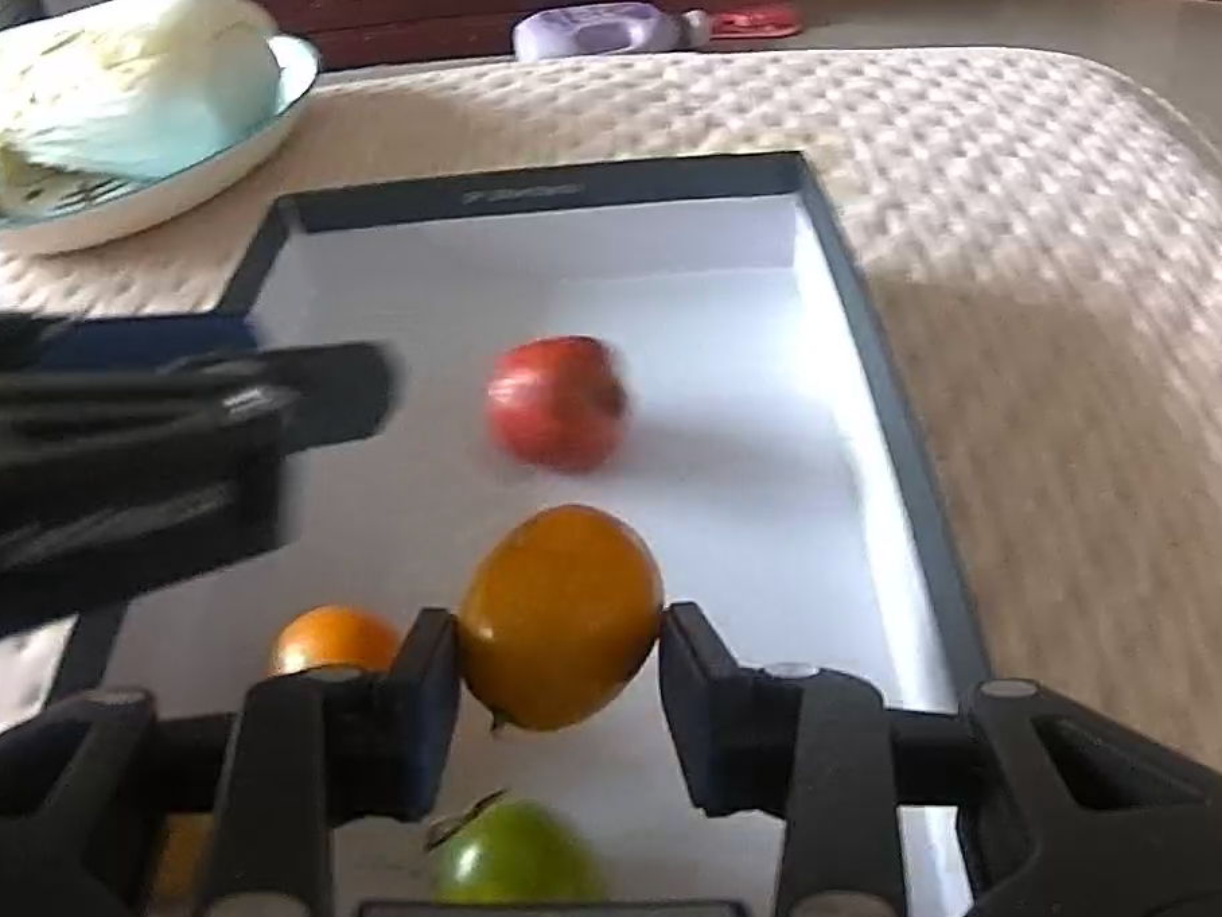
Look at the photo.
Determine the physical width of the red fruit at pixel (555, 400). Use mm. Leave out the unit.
35
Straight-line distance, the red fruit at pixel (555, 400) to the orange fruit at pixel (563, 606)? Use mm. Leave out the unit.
119
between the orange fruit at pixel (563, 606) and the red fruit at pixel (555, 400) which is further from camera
red fruit
